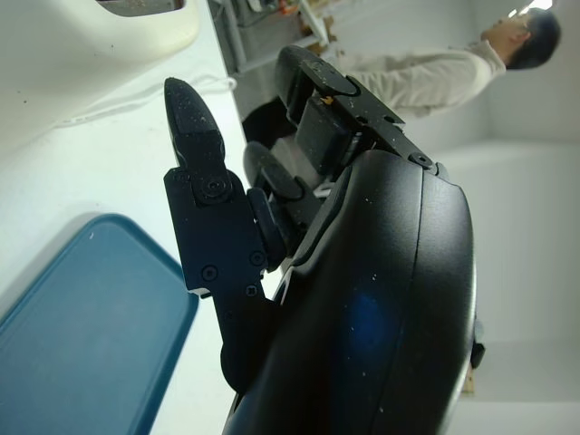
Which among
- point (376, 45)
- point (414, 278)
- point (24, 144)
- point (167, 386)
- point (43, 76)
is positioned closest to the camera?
point (414, 278)

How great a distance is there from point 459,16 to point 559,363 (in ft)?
11.316

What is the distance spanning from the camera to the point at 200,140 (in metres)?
0.086

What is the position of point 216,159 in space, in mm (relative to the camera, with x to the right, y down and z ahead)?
(-20, -16, 84)

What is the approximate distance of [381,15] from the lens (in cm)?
287.9

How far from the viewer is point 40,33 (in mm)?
100

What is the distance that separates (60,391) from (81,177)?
17.3cm

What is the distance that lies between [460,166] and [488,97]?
28.12 inches

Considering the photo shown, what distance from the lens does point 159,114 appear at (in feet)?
1.141

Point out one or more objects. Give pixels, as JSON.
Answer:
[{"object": "person", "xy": [426, 72]}]

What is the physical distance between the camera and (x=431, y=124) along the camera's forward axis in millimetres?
2987

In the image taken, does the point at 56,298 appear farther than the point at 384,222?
Yes

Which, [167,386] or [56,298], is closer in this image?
[56,298]

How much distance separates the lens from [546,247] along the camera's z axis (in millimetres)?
2534

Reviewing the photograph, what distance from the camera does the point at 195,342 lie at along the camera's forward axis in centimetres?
32.3

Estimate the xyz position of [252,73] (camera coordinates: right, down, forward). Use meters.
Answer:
(-0.236, -1.163, 2.275)

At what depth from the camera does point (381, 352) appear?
5.3cm

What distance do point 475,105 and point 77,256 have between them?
11.384ft
